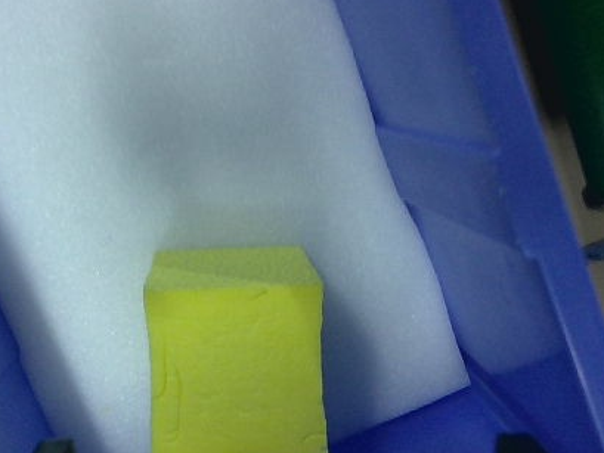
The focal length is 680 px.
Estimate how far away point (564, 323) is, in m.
0.18
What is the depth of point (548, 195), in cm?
17.0
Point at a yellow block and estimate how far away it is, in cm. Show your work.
Location: (234, 313)
Edge pixels: (150, 361), (320, 354)
Size in pixels = sqrt((320 - 150)^2 + (361 - 354)^2) = 170 px
Real size ≈ 5.5 cm
Depth = focal length * real size / size in pixels = 680 * 5.5 / 170 = 22.0 cm
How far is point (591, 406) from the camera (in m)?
0.18
